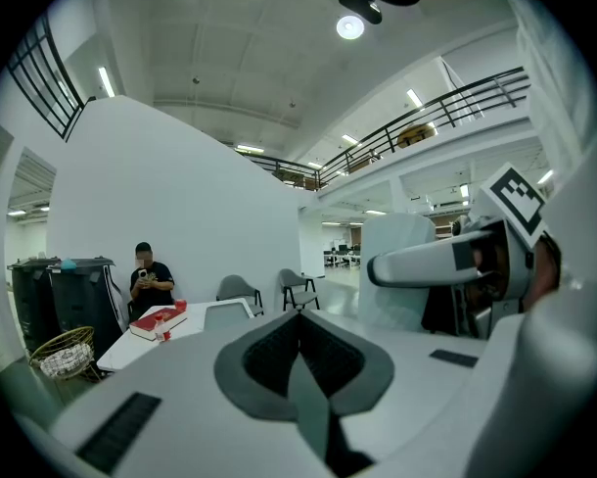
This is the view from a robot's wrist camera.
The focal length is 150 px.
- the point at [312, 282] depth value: 2.12 meters
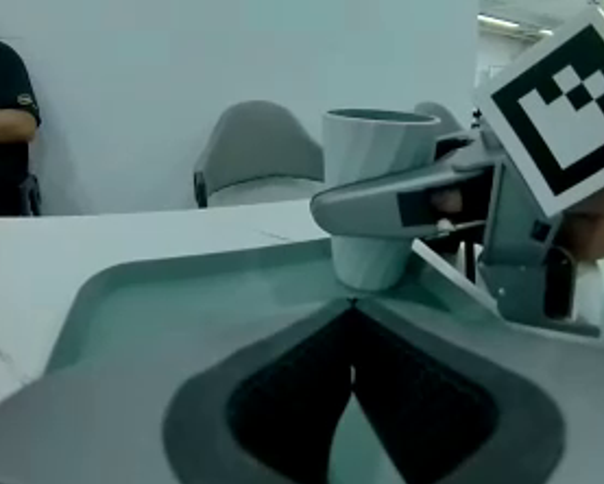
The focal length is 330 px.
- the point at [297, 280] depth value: 0.24 meters
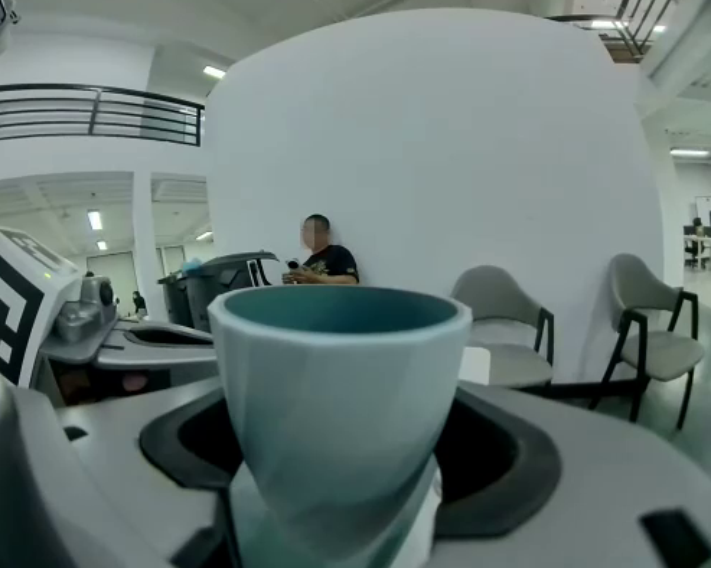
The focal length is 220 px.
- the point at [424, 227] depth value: 1.17 meters
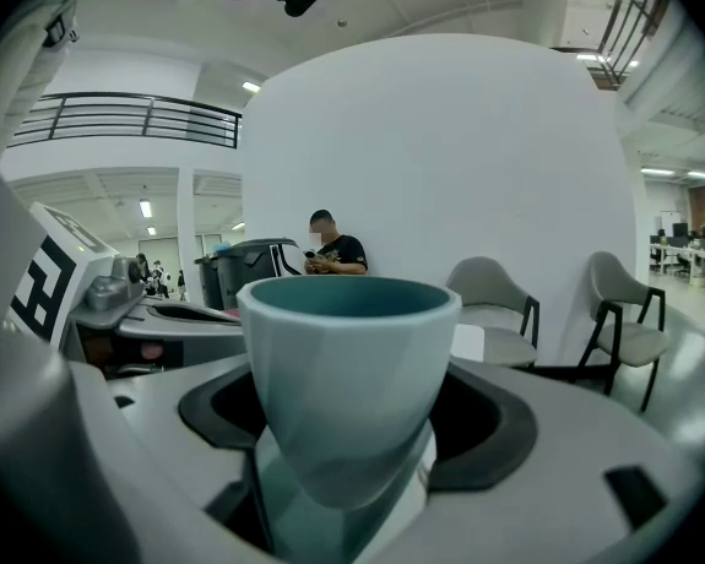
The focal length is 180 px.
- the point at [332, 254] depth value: 1.28 meters
